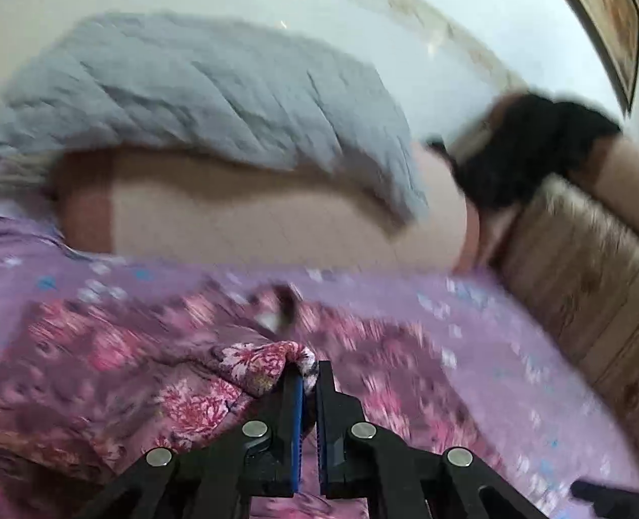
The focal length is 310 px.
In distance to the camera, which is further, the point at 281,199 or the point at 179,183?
the point at 281,199

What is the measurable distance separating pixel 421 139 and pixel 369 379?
2.345ft

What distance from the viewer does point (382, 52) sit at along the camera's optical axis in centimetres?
62.5

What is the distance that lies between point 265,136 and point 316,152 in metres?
0.067

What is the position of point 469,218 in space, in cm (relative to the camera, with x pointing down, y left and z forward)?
(-9.3, -32.3, 62.2)

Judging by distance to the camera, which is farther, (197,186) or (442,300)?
(442,300)

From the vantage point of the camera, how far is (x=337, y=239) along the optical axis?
18.70 inches

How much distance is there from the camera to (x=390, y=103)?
42.5 cm

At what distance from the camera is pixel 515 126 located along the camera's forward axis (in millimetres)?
626

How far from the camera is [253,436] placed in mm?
70

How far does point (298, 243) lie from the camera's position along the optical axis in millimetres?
450

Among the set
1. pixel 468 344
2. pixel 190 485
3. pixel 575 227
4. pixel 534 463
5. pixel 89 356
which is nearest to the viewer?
pixel 190 485

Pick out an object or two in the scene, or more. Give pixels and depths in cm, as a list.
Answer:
- floral garment [123, 383]: 19.7 cm

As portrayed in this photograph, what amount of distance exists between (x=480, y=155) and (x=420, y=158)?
8.38 inches

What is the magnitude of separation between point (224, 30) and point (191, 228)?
0.318 metres

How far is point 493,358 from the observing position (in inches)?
16.42

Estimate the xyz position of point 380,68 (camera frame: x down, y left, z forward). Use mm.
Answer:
(-464, -149, 647)

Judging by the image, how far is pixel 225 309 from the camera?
29.7 centimetres
